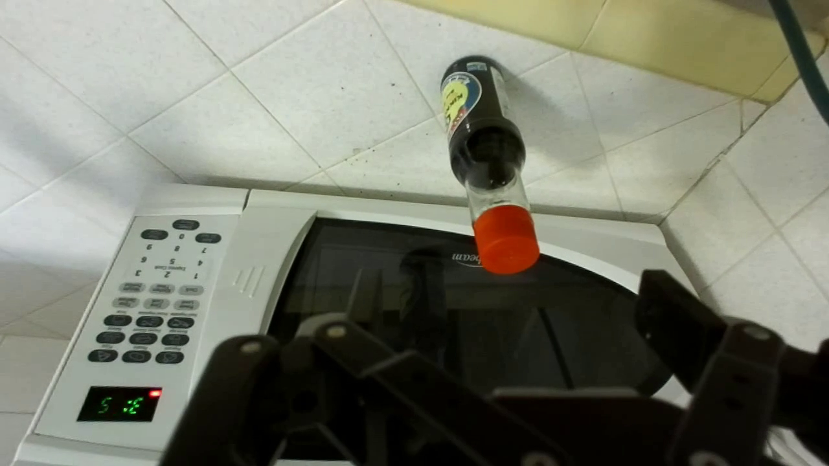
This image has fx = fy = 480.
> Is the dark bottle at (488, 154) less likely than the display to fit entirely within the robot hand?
yes
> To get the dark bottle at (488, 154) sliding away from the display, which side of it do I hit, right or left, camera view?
left
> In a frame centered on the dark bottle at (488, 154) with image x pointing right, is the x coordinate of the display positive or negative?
negative
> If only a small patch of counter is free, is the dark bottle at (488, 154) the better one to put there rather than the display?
no
